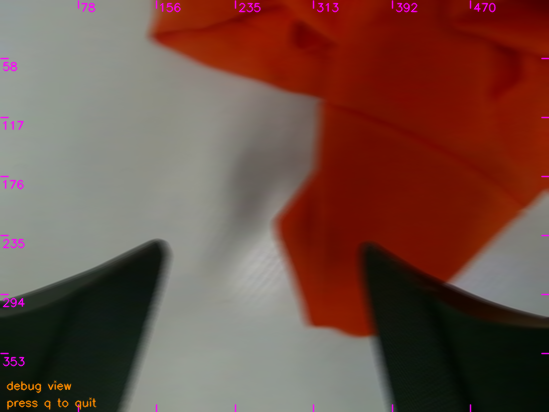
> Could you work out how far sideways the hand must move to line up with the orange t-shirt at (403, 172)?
0.065 metres right
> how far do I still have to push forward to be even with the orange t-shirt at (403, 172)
0.030 metres
